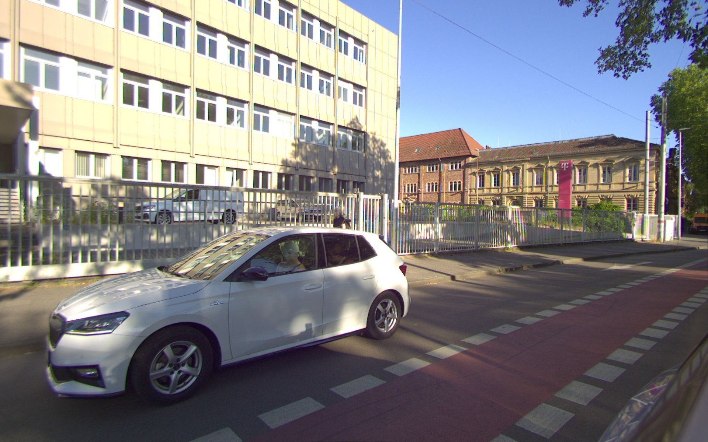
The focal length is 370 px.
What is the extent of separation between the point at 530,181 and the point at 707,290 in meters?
51.0

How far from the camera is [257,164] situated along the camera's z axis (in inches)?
1181

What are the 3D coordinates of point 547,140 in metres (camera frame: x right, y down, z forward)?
(30.89, -11.42, 57.10)

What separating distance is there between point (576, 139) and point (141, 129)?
184ft

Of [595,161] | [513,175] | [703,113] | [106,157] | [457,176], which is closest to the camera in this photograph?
[106,157]

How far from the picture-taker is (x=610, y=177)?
53278mm

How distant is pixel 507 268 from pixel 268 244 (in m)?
9.52

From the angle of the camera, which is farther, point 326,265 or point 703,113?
point 703,113

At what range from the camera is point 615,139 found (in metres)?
49.3

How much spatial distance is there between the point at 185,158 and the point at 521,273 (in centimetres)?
2330

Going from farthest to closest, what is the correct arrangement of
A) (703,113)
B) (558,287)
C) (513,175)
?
(513,175) → (703,113) → (558,287)

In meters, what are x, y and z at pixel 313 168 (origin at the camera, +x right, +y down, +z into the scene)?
(-3.31, -4.39, 34.33)

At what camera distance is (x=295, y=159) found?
107 ft

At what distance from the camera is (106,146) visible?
22483 mm

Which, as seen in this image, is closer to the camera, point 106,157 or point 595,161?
point 106,157

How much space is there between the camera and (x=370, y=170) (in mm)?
39898

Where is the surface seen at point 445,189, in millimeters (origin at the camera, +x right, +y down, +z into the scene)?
(16978, -4695, 64414)

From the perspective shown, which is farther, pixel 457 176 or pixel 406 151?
pixel 406 151

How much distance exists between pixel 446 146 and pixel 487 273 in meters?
58.5

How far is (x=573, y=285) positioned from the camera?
8.47 metres

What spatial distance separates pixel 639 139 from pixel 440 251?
48.3 metres

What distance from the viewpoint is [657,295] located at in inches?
285

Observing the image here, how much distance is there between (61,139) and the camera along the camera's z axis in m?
20.9
